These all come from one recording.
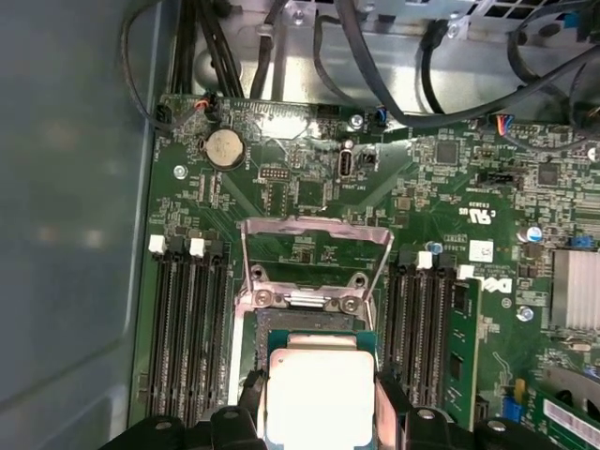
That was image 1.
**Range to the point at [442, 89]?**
22.3 centimetres

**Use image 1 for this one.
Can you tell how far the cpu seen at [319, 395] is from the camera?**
14.8 centimetres

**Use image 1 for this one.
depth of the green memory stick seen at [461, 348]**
18.3 centimetres

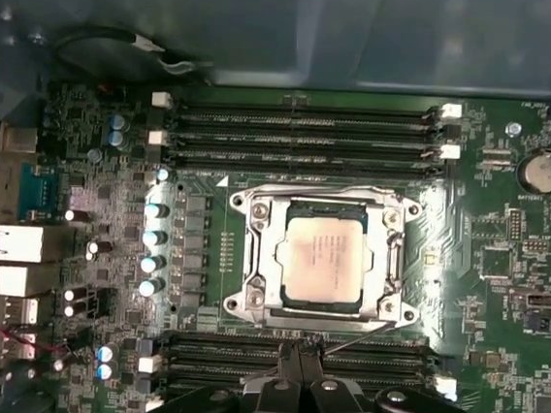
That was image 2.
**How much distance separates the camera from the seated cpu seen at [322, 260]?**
20.0 centimetres

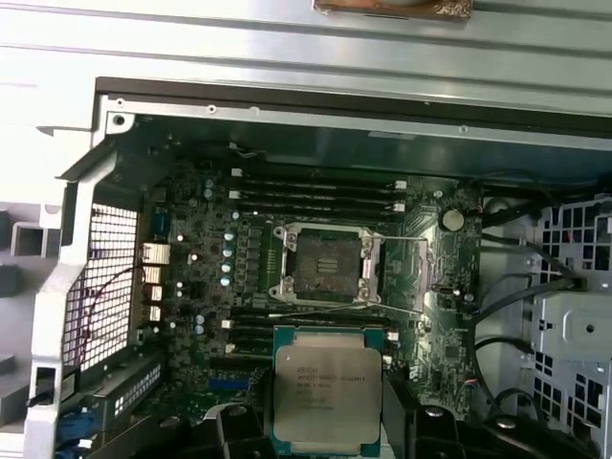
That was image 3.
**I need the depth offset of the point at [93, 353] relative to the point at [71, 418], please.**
3.4 centimetres

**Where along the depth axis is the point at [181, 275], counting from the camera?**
34.9 centimetres

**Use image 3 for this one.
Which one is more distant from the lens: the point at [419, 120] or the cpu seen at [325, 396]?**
The point at [419, 120]

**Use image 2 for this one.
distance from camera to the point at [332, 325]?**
20.4 centimetres

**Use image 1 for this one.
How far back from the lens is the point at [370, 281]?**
20.4 centimetres

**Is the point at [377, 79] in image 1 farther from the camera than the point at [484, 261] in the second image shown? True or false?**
False

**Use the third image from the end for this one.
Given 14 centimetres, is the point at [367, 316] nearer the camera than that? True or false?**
False

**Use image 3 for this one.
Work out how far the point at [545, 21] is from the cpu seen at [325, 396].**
43.7 centimetres

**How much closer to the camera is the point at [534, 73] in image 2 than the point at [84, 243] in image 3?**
3.7 centimetres

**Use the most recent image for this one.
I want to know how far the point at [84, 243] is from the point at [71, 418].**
10.6 centimetres

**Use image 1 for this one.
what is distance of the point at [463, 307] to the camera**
18.3 centimetres

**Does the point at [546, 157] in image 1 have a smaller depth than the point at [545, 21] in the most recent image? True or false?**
True

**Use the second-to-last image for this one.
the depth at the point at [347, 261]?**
19.9 centimetres

